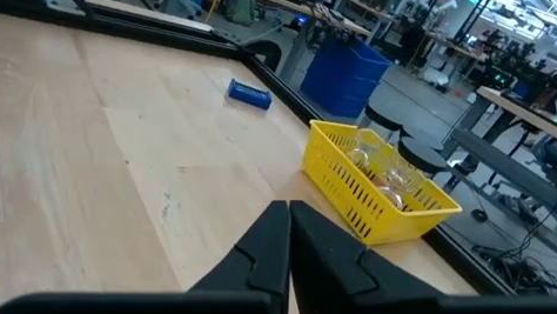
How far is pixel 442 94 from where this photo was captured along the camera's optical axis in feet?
14.882

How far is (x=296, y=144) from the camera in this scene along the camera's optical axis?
51.0 cm

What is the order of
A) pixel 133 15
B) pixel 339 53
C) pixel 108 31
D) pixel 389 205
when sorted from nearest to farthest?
pixel 389 205, pixel 108 31, pixel 133 15, pixel 339 53

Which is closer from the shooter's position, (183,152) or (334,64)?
(183,152)

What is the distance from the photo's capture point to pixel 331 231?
0.084m

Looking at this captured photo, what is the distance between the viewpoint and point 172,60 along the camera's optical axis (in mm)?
563

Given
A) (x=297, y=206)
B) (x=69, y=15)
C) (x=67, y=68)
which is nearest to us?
(x=297, y=206)

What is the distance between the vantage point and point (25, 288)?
199 millimetres

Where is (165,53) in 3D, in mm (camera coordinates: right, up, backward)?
(-176, 160, -574)

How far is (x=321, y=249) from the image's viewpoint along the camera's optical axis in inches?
2.94

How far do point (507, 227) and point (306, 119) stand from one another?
108.14 inches

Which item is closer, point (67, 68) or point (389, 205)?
point (389, 205)

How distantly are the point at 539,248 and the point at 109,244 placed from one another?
9.664 ft

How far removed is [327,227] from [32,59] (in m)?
0.435

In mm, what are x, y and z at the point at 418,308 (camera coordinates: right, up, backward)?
(14, -15, -40)

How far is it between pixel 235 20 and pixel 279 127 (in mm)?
3974

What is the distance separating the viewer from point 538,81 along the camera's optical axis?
261.2 centimetres

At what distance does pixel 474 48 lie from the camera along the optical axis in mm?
4333

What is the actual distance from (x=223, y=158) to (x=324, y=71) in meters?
2.899

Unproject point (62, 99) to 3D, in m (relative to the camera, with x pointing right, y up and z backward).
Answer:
(-0.214, 0.057, -0.359)

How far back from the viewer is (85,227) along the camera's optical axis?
250 millimetres

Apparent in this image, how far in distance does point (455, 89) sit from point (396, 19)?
1.095 m

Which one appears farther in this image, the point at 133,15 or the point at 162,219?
the point at 133,15
